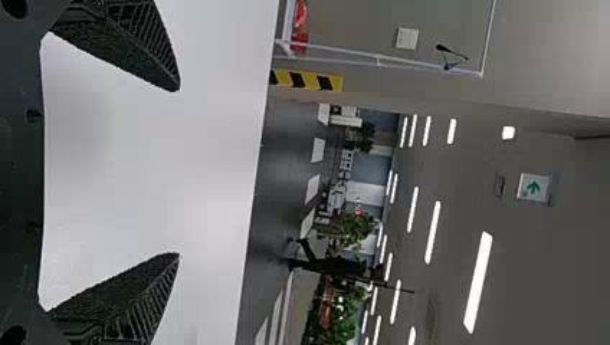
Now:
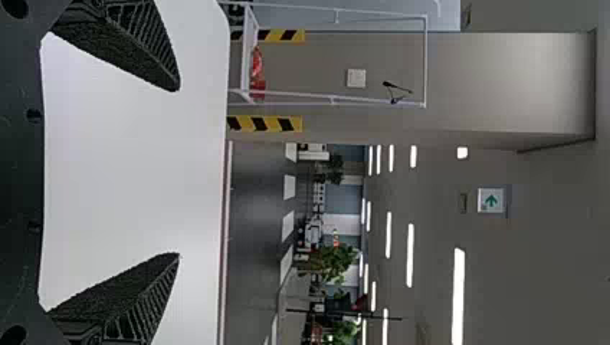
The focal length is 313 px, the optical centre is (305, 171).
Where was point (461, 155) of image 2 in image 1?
[506, 136]
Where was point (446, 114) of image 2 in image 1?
[504, 87]
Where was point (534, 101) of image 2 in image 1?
out of view
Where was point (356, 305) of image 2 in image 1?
[369, 273]
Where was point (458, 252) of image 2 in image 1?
[485, 236]
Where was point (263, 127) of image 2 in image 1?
[301, 83]
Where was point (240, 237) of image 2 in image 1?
[266, 195]
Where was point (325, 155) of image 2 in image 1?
[358, 122]
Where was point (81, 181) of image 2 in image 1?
[102, 103]
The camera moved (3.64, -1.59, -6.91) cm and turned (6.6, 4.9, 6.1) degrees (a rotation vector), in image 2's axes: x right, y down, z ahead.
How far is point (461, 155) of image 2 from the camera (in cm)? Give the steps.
Match in image 1: (506, 136)
Lens distortion: small
Without the rotation = (506, 136) rotated by (-6.6, -4.9, -6.1) degrees = (466, 154)
Shift in x = 466 - 461 = 5 px, too small to triangulate
Estimated depth ≈ 398.7 cm
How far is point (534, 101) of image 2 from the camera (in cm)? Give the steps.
Match in image 1: out of view, so can't triangulate
Estimated depth ≈ 201.5 cm
